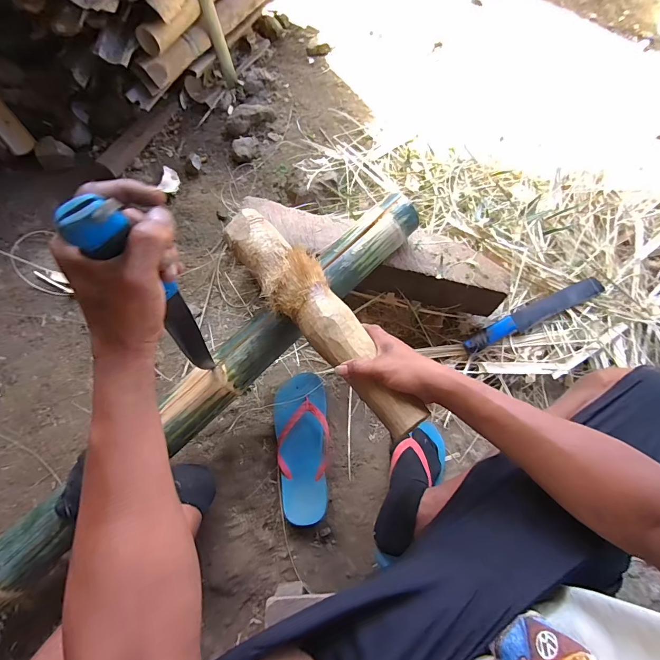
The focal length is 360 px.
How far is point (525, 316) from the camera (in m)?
0.785
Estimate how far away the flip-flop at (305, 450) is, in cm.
69.1
